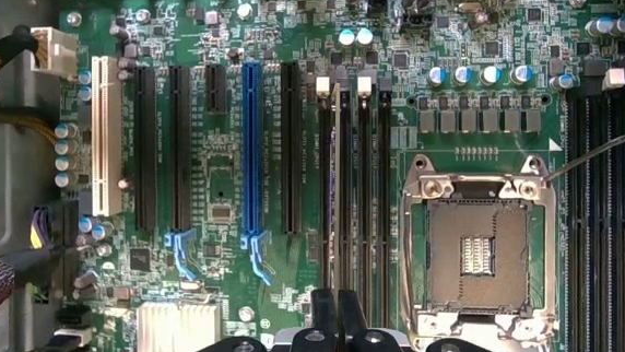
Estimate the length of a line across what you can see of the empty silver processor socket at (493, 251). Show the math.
Real size ≈ 8.0 cm
Edge pixels: (399, 251), (558, 251)
Size in the image = 558 − 399 = 159 px
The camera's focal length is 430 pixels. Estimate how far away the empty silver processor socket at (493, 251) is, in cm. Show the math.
Depth = focal length × real size / size in the image = 430 × 8.0 / 159 = 21.6 cm
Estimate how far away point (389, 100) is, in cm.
21.4
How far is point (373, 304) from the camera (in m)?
0.226
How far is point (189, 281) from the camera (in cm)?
23.8
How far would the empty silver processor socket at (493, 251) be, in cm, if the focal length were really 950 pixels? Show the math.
Depth = focal length × real size / size in the image = 950 × 8.0 / 159 = 47.8 cm
